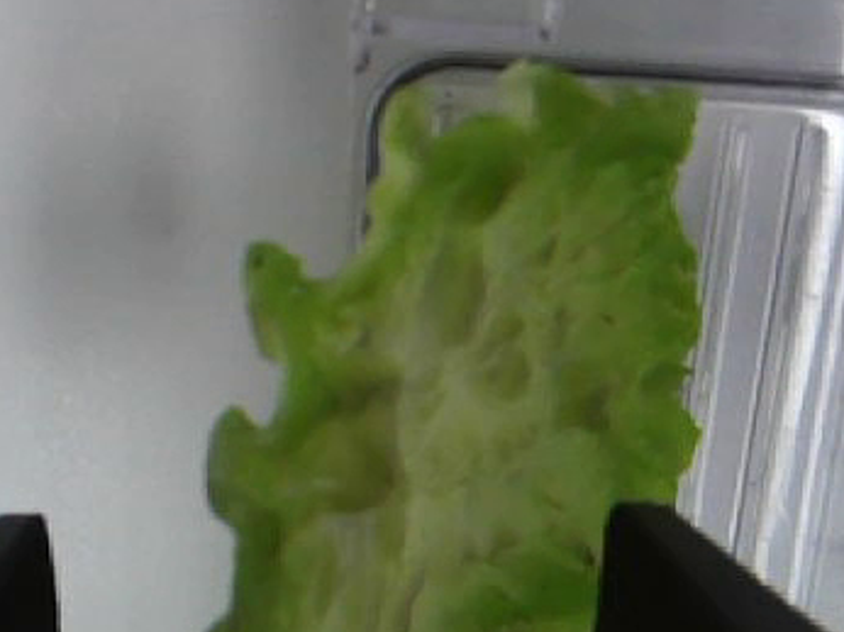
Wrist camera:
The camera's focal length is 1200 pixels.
<question>Please say distance from gripper finger tip until the lettuce.
[A] 2.6 cm [B] 4.5 cm</question>
<answer>[B]</answer>
